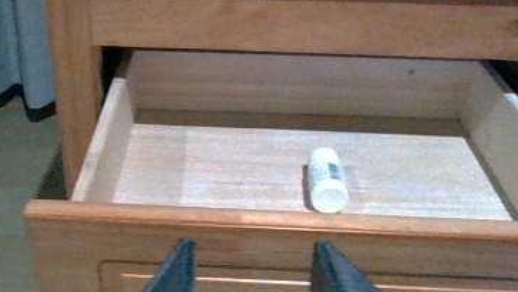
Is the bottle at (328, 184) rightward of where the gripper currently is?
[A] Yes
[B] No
A
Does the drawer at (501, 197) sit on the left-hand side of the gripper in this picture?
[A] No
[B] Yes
A
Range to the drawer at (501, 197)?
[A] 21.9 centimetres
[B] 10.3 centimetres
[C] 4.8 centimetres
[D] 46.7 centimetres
D
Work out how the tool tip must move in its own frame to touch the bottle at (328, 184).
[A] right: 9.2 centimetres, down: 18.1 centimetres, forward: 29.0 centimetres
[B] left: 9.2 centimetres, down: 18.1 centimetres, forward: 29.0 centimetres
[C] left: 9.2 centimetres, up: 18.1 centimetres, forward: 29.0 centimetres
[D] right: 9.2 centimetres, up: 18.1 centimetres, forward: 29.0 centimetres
A
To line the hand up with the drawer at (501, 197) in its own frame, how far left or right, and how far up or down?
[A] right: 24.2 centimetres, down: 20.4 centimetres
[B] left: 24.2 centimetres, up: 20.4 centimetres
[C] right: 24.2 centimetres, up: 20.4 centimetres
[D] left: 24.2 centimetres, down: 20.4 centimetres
A
